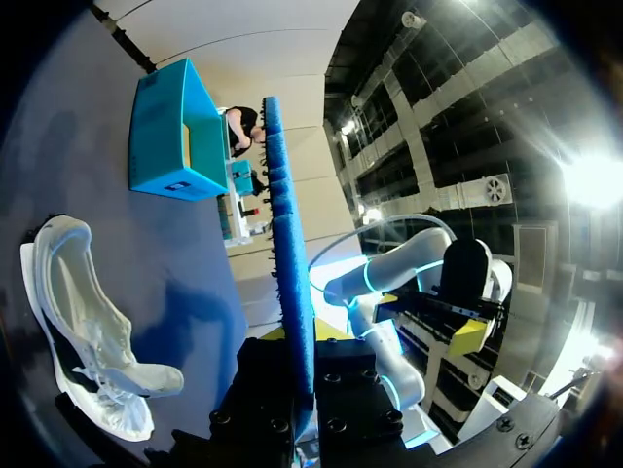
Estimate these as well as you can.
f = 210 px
Which of the surface at x=296, y=64 and the surface at x=458, y=126 is at the front, depth-wise?
surface at x=296, y=64
Can you tell how far the surface at x=221, y=331 is from the camera, in m? Roughly is fine.
0.6
I'm trying to figure out if the surface at x=258, y=253 or the surface at x=458, y=160 is closer to the camera. Which?
surface at x=258, y=253
What's the z-distance of the surface at x=211, y=172 from the camera, in m? Roughly is fine.
0.6
